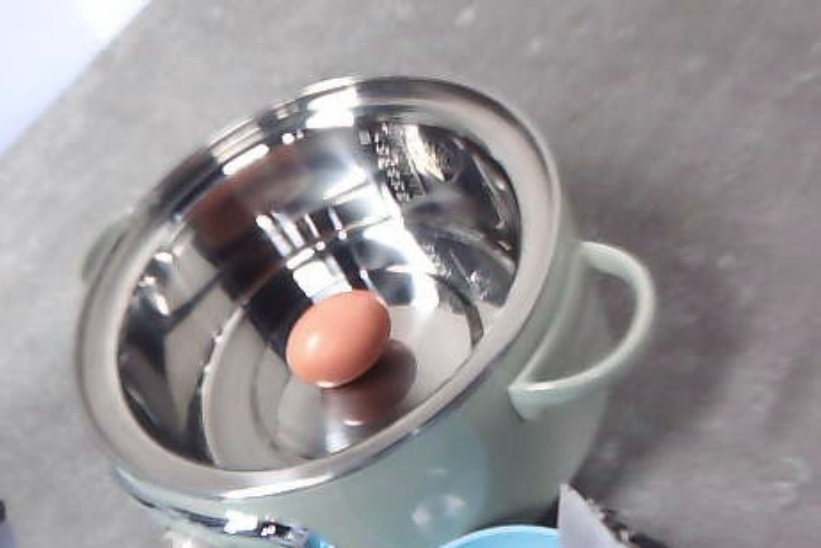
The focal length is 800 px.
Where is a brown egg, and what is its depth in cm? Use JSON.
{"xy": [338, 338], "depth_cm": 38.8}
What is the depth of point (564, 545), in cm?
13.3
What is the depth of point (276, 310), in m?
0.463
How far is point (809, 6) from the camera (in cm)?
48.4
